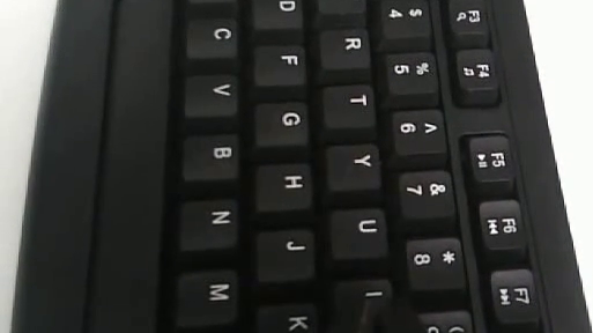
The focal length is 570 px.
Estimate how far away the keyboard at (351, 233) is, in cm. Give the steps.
Actual span ≈ 14.2 cm
Endpoints: (23, 233), (569, 233)
Apparent span = 569 - 23 = 546 px
Distance = focal length × actual span / apparent span = 570 × 14.2 / 546 = 14.8 cm
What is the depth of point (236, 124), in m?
0.157
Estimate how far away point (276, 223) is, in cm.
14.7
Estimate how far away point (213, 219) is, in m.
0.146
